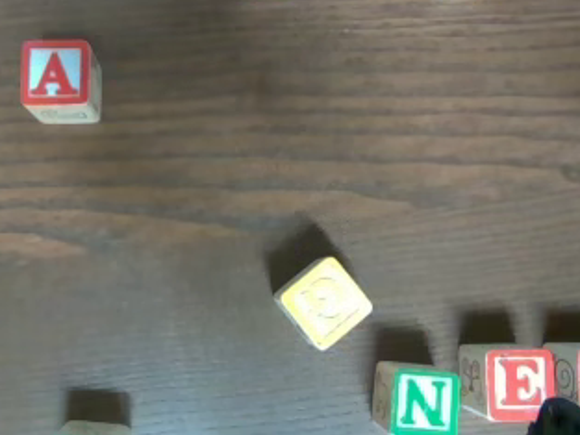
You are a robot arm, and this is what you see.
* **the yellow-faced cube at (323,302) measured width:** 3.1 centimetres
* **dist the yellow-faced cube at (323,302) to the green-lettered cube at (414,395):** 5.6 centimetres
